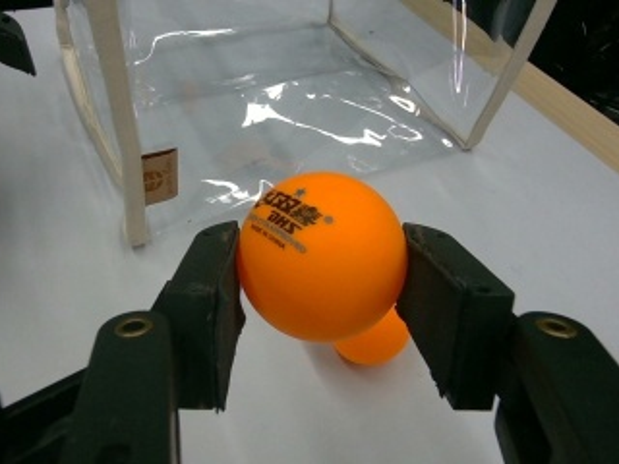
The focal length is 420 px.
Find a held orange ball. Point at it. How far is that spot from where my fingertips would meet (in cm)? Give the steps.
Where the fingertips would meet: at (318, 255), depth ~ 11.2 cm
Held orange ball: at (322, 254), depth ~ 7.0 cm
Forward = object depth - fingertip depth = 7.0 - 11.2 = -4.2 cm
Right of the fingertips ~ -0.3 cm
Down from the fingertips ~ -0.3 cm
Distance = sqrt(forward**2 + right**2 + down**2) = sqrt((-4.2)**2 + (-0.3)**2 + (-0.3)**2) = 4.2 cm
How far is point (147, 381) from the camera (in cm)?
5.4
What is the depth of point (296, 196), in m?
0.076
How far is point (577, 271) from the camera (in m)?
0.252
